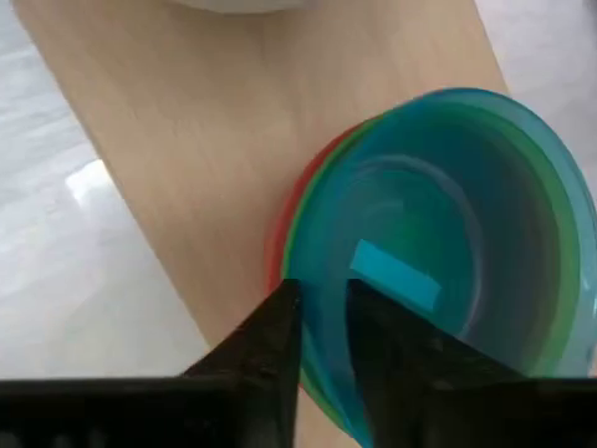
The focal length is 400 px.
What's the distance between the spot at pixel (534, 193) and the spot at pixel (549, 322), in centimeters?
They're about 5.2 centimeters apart.
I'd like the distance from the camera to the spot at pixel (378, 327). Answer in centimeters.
It's about 7.7 centimeters away.
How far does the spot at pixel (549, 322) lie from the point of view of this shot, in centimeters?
Its depth is about 16.2 centimeters.
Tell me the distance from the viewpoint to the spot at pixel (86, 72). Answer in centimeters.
Maybe 15.2 centimeters.
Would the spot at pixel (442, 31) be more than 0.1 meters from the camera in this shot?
yes
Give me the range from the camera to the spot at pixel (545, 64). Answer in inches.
The spot at pixel (545, 64) sits about 16.8 inches away.
